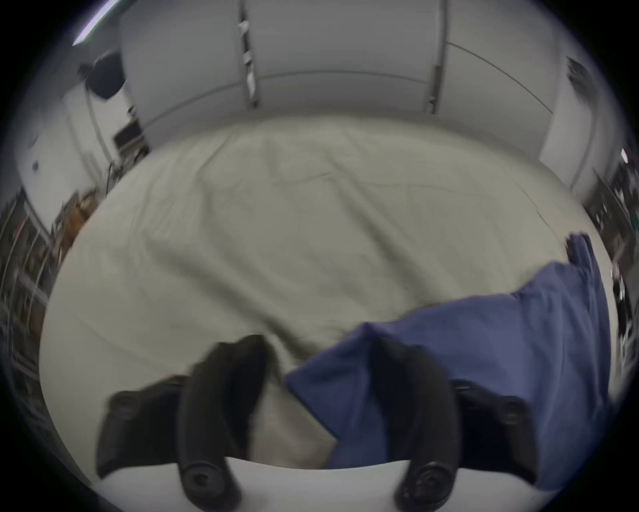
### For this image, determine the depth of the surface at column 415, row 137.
29cm.

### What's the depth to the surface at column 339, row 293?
12cm.

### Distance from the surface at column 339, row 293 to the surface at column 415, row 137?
35cm.

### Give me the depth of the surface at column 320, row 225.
15cm.

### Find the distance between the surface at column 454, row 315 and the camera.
10cm.

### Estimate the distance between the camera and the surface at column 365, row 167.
21cm.

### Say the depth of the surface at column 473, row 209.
16cm.

